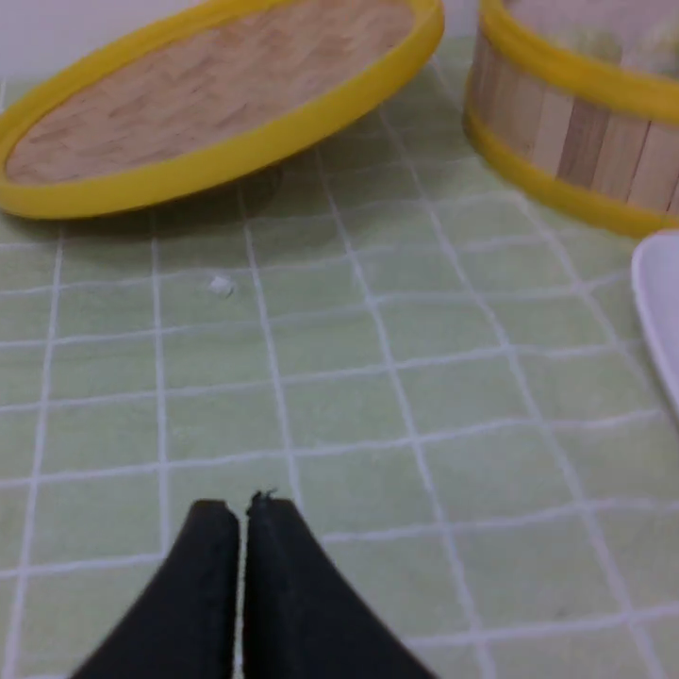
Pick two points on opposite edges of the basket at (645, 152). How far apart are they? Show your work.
True size ≈ 7.2 cm
Edge pixels: (615, 230), (661, 78)
Size in the image = sqrt((661 - 615)^2 + (230 - 78)^2) = 159 px
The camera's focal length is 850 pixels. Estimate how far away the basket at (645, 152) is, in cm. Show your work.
Distance from the camera = focal length * true size / size in the image = 850 * 7.2 / 159 = 38.5 cm
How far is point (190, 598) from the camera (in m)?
0.09
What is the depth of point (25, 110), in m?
0.49
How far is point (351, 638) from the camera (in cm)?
8.0
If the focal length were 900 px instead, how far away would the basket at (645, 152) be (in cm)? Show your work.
Distance from the camera = focal length * true size / size in the image = 900 * 7.2 / 159 = 40.8 cm
